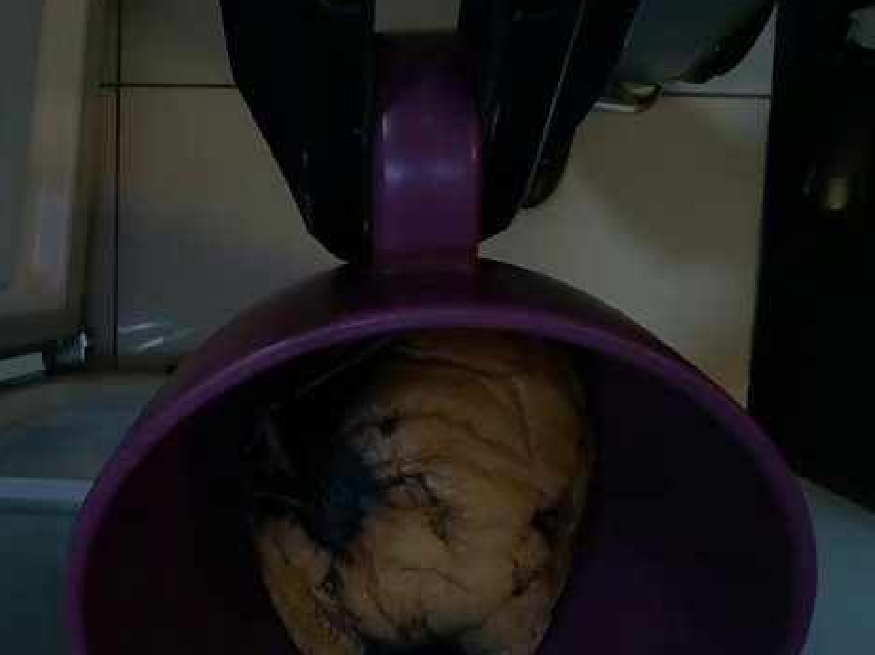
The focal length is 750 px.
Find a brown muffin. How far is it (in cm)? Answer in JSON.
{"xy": [426, 467], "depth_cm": 10.2}
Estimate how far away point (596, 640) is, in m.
0.13
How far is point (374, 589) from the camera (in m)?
0.11
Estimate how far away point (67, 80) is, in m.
0.60
